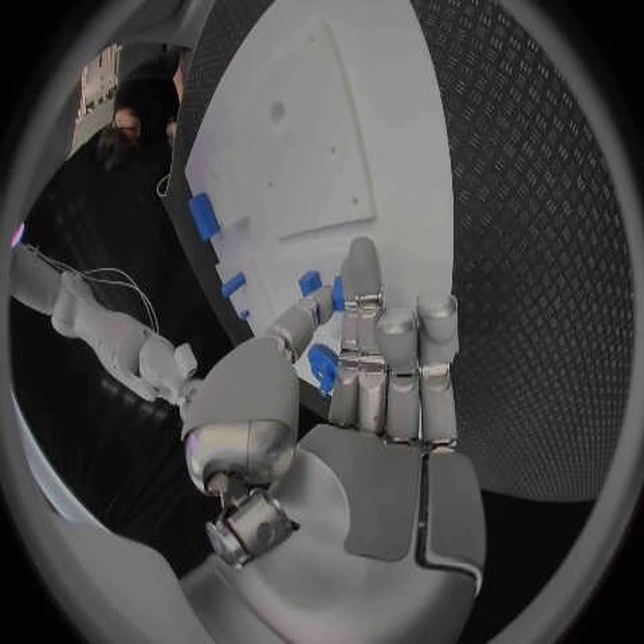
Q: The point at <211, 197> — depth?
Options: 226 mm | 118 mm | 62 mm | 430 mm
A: 226 mm
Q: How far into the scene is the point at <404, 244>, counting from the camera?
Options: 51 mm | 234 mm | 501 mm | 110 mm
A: 110 mm
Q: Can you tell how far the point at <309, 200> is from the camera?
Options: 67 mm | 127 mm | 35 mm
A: 127 mm
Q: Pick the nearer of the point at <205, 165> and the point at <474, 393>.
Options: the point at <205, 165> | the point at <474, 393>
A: the point at <474, 393>
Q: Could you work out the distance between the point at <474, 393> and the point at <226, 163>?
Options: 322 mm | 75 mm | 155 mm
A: 322 mm
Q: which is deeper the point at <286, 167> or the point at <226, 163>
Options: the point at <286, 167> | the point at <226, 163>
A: the point at <226, 163>
